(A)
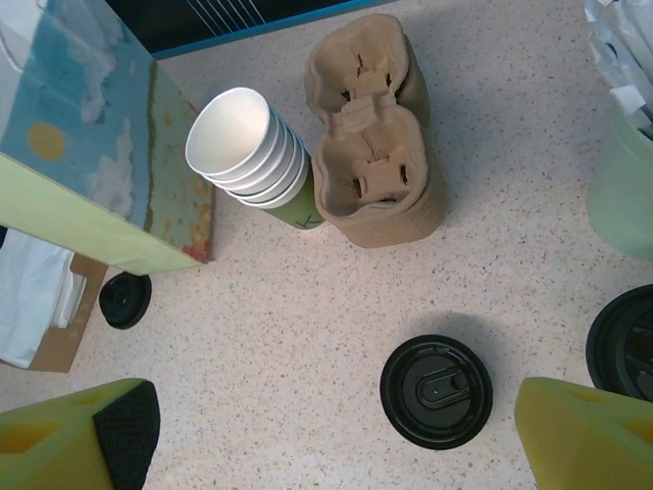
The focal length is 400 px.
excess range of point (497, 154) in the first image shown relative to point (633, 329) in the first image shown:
19.2 cm.
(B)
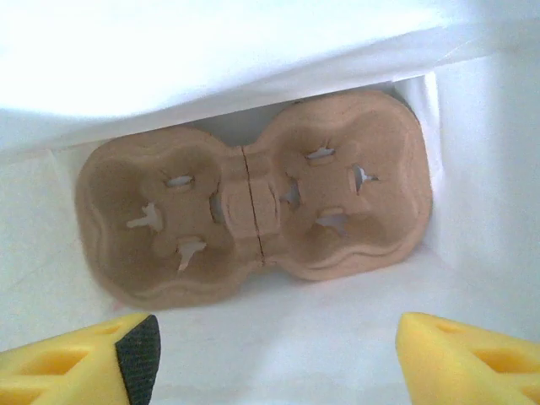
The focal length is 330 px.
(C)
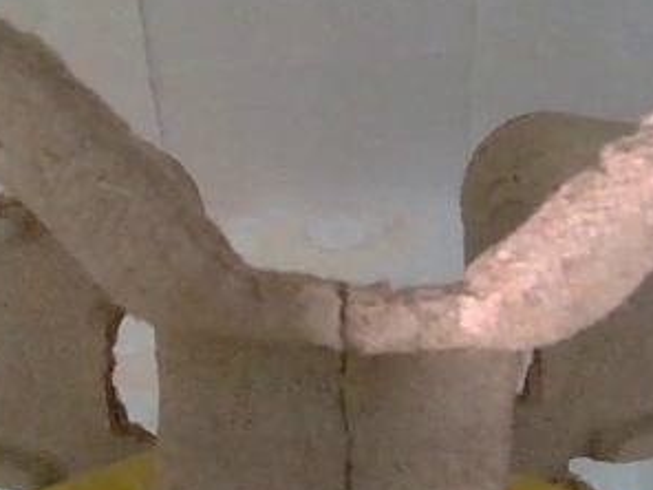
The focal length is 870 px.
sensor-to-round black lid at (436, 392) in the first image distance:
34.0 cm.
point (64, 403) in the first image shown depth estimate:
7.6 cm.
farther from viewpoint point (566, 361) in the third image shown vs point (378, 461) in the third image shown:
Point (566, 361) in the third image shown.
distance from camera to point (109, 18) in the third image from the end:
39.2 cm.
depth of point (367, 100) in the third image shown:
18.9 cm.
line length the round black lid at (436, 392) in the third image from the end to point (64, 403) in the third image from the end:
31.4 cm.
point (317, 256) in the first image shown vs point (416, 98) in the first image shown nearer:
Point (416, 98) in the first image shown.
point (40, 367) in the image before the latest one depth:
6.8 cm.
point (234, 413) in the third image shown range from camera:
6.2 cm.
